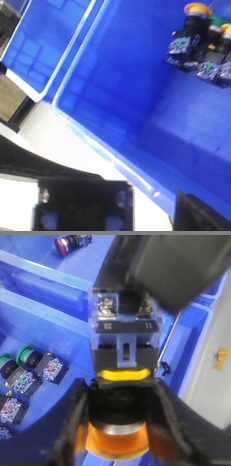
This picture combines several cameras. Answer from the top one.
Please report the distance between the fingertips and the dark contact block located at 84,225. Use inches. About 0.1 in from the dark contact block located at 84,225.
